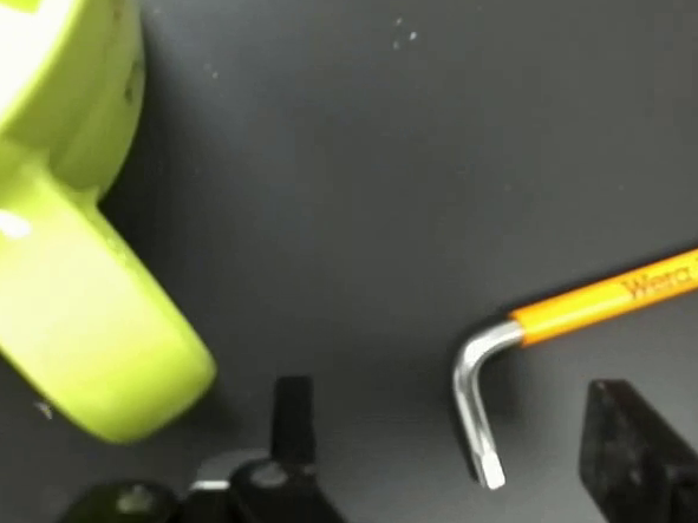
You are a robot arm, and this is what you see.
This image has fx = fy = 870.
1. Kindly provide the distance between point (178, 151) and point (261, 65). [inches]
1.0 in
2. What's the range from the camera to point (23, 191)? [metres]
It's 0.098 m away.
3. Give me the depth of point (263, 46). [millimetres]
Maybe 183 mm.
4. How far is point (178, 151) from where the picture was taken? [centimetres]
That's 18.0 cm.
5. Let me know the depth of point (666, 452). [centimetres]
Depth: 13.8 cm.
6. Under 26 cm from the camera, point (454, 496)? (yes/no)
Yes
